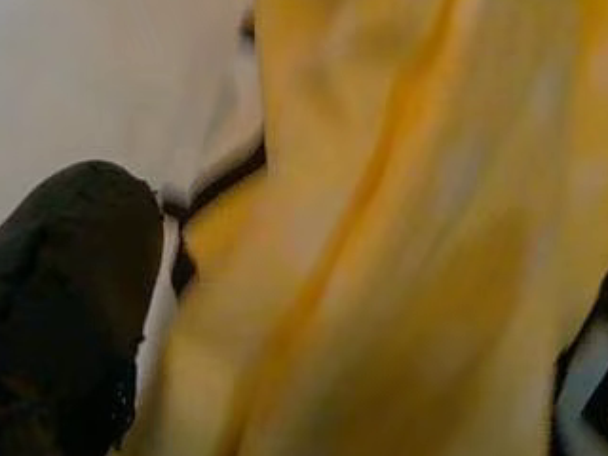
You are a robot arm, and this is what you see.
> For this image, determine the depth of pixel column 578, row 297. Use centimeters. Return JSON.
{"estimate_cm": 16.6}
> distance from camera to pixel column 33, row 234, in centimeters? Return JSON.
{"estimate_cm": 8.0}
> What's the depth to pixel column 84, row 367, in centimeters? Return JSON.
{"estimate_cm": 7.7}
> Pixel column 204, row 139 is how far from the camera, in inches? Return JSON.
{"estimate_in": 7.4}
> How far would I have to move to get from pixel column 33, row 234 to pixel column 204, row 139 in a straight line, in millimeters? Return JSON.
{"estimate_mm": 110}
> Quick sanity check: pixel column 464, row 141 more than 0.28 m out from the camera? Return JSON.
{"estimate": false}
